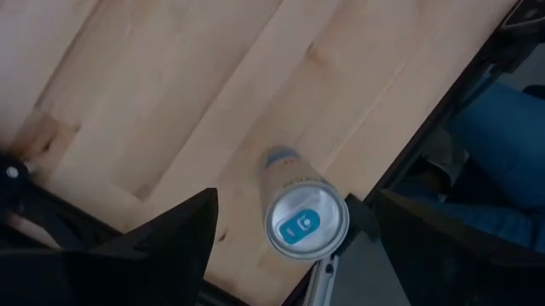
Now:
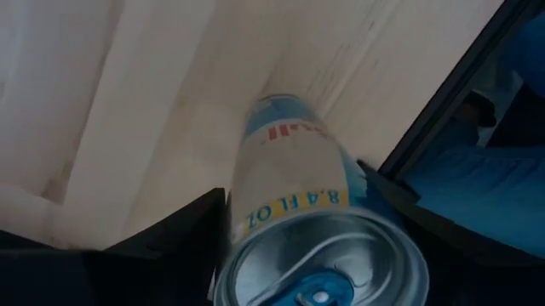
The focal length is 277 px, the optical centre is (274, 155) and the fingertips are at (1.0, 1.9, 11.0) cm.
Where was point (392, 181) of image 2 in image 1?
[371, 208]
